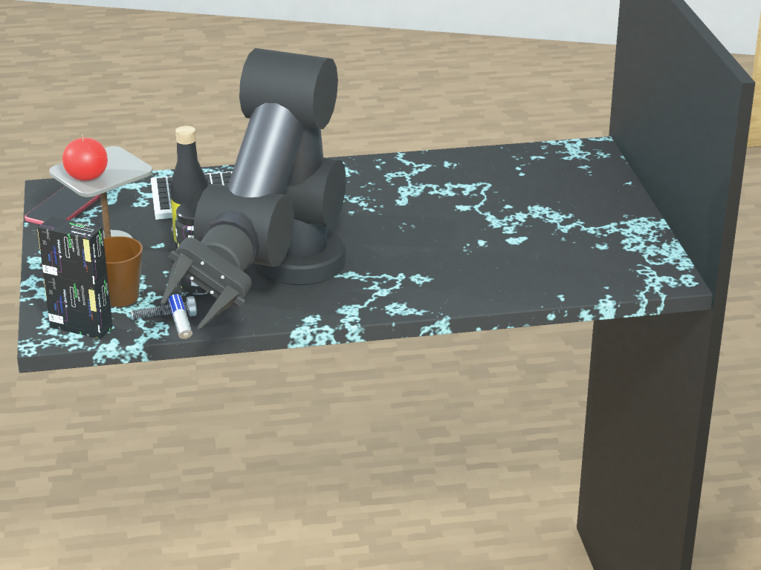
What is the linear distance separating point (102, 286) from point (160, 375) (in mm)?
1627

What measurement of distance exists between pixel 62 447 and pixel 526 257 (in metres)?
1.54

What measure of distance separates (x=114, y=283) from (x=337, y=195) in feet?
1.22

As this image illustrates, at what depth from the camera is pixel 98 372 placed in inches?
157.97

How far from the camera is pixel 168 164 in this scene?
195.44 inches

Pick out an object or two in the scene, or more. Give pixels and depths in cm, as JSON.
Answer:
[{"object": "cup", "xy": [123, 269], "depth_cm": 245.5}, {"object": "battery", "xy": [180, 316], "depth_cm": 215.3}]

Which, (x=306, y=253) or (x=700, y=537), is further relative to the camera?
(x=700, y=537)

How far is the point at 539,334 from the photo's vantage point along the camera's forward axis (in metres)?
4.16

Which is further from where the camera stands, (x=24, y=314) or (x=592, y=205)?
(x=592, y=205)

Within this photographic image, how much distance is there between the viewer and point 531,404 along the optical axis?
12.788ft

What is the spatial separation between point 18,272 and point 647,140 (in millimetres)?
2189

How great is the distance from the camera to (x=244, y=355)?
4074 millimetres

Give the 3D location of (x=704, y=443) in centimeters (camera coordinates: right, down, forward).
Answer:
(53.3, 26.1, 267.2)

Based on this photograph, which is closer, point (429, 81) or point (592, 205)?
point (592, 205)

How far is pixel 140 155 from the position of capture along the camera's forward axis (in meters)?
5.01

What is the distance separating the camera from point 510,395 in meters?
3.93

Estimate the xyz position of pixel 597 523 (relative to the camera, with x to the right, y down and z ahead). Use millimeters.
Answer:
(445, 491, 3335)

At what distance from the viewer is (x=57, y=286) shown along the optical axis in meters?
2.40
